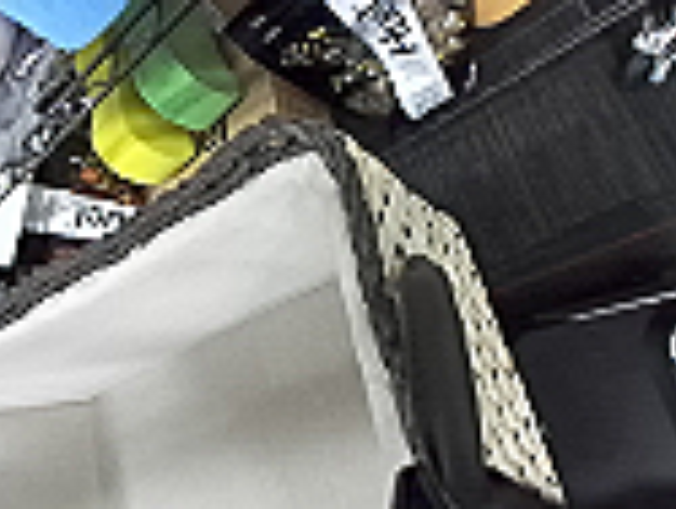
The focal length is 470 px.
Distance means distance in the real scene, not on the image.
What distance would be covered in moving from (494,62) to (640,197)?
29.5 cm

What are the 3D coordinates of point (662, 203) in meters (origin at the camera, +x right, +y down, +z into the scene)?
(0.461, -0.073, 0.639)

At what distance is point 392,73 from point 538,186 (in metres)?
0.34

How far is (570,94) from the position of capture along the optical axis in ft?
2.36

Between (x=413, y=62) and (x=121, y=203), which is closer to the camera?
(x=413, y=62)

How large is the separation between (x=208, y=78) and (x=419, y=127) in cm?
27.2

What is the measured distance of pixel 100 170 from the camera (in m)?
0.70

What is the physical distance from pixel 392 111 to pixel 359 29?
0.520 ft

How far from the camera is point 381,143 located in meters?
0.68

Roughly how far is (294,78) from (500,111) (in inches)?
16.38

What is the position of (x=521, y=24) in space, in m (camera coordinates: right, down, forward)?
(0.239, -0.299, 0.599)

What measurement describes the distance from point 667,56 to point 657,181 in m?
0.17

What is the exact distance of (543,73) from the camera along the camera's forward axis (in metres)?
0.75

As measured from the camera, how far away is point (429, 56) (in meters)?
0.52

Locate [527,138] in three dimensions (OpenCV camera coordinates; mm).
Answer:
(309, -190, 751)

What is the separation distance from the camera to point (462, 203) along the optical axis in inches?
31.69

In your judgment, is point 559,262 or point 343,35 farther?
point 559,262

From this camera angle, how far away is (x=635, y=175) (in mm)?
660

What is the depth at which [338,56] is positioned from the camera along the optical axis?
0.51 meters

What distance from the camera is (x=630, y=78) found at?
0.64 metres
